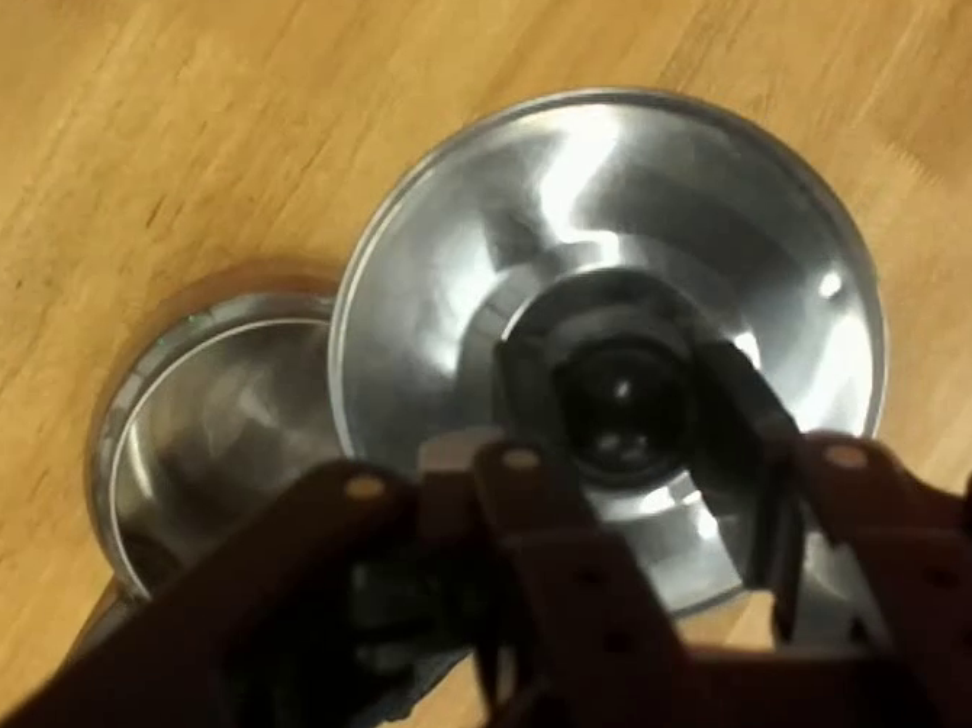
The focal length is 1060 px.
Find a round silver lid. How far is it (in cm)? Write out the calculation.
Location: (604, 179)
Endpoints: (338, 293), (866, 251)
Apparent span = sqrt((866 - 338)^2 + (293 - 251)^2) = 530 px
True span: about 8.9 cm
Distance from the camera = focal length * true span / apparent span = 1060 * 8.9 / 530 = 17.8 cm
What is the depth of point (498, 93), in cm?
35.9
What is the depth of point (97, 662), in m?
0.091
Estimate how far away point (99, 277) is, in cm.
34.1
